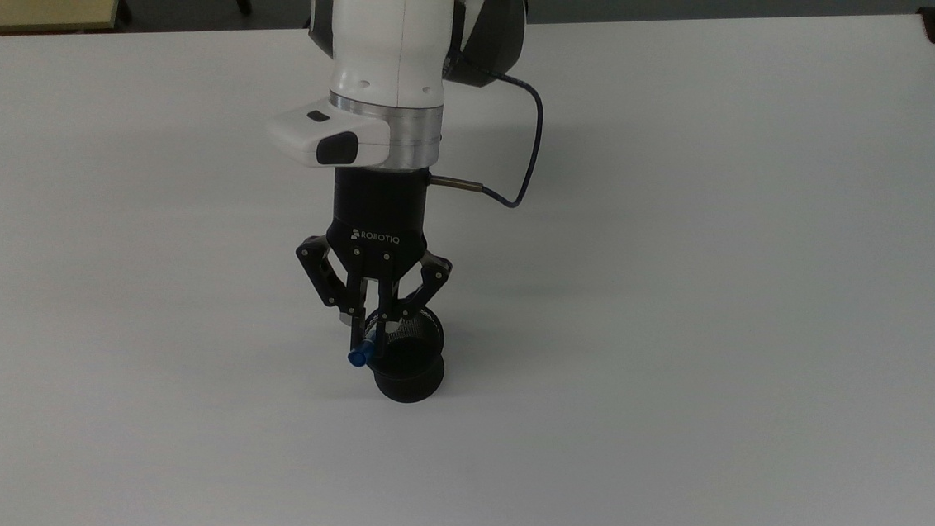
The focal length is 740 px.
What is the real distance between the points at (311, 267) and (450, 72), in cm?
20.8
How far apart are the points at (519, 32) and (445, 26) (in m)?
0.117
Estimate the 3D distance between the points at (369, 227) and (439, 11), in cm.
16.9
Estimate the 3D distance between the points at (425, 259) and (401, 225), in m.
0.046
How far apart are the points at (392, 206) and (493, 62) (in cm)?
16.2
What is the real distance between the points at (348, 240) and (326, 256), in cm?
2.9
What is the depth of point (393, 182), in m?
0.568
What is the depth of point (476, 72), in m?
0.640
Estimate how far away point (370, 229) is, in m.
0.581
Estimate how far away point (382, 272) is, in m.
0.616
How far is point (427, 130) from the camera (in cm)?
56.0
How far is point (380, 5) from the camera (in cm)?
50.7
